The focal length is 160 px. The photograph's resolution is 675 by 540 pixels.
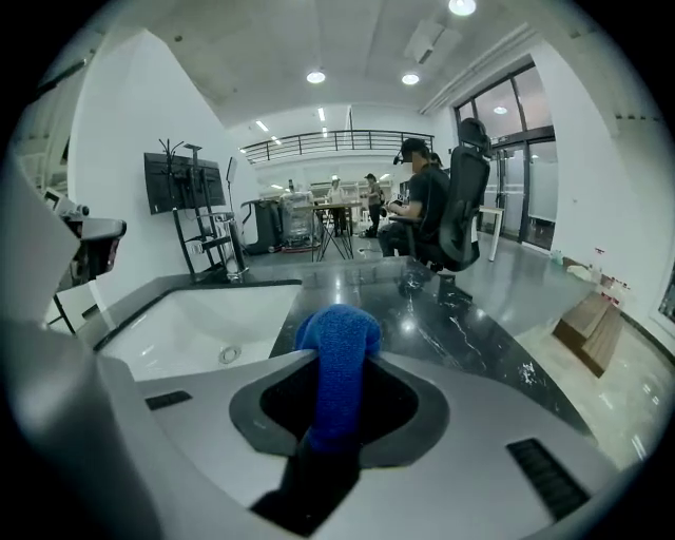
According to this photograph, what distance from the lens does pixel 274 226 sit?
295.4cm

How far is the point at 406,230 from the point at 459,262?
386 millimetres

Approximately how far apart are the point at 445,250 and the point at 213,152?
11.424ft

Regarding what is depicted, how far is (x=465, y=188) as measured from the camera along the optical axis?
2.344 ft

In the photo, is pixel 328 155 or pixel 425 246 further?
pixel 328 155

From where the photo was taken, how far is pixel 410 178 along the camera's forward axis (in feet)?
3.146

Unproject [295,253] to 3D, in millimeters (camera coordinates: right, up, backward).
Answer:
(-815, 348, -2751)

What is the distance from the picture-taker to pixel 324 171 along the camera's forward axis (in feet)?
18.128

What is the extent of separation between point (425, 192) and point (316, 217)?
2.365m

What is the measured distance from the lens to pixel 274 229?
2950 millimetres

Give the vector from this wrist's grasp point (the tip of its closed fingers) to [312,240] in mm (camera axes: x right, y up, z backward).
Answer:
(-518, 633, -2702)

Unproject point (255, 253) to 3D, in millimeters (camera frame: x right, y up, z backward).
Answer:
(-1714, 392, -2944)

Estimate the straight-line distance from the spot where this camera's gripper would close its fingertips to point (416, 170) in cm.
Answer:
124.1

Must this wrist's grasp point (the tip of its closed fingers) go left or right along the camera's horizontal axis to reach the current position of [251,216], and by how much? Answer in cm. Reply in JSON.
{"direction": "left", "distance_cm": 169.5}

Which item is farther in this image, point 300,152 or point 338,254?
point 300,152

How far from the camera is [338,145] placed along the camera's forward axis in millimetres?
4865

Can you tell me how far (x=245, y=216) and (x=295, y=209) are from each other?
6.748ft

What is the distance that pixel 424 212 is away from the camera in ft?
3.150

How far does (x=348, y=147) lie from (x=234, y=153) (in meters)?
4.133

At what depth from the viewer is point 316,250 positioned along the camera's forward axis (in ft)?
9.307

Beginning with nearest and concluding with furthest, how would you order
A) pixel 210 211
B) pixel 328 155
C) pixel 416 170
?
pixel 416 170, pixel 210 211, pixel 328 155

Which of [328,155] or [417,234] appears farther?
[328,155]

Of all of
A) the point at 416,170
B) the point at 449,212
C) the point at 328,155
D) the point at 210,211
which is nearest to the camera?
the point at 449,212

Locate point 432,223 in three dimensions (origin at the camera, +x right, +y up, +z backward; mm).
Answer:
(591, 327, -934)

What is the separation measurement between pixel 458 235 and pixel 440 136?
260.19 inches

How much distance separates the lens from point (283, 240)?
3.266 meters
